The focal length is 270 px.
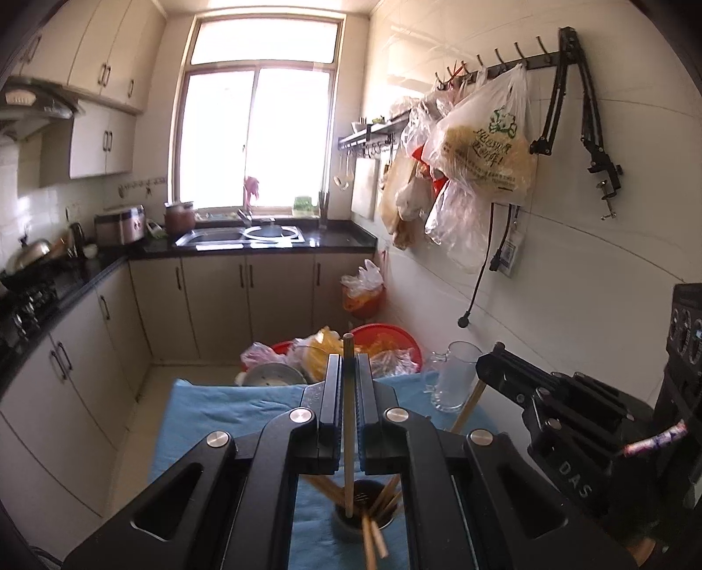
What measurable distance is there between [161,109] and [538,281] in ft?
7.443

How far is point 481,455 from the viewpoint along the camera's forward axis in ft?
0.187

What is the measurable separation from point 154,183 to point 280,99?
1.083 meters

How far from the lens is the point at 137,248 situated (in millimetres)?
1201

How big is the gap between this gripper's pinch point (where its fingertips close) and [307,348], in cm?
81.5

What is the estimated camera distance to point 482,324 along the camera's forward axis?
70.7cm

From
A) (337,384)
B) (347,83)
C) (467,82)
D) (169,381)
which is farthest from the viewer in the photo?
(347,83)

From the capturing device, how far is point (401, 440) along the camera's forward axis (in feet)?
0.232

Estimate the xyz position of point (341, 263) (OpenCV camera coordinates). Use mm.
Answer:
(-42, -154, 1474)

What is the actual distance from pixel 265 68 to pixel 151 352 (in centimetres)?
213.5

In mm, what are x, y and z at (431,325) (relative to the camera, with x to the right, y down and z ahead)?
(309, 126, 972)

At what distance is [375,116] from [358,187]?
0.482 meters

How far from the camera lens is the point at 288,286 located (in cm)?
145.4

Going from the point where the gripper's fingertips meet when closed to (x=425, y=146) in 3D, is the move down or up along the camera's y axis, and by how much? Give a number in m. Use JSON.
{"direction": "up", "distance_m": 0.368}

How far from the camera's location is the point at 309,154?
176.0 centimetres

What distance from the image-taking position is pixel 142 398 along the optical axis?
114.9 centimetres

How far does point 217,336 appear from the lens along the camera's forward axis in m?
1.474

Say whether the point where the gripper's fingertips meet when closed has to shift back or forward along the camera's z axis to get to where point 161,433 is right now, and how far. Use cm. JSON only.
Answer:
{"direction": "forward", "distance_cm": 24.6}

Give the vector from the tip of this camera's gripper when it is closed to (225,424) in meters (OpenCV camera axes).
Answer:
(-0.244, 0.227, 0.315)

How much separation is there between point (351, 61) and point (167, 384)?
2.505 meters

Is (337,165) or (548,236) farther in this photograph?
(337,165)

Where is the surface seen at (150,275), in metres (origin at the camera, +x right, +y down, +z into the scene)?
(-1.103, -0.093, 1.198)

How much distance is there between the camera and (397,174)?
1035mm

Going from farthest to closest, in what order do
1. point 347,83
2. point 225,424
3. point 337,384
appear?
point 347,83
point 225,424
point 337,384

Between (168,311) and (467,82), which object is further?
(168,311)

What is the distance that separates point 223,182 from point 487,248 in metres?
1.786
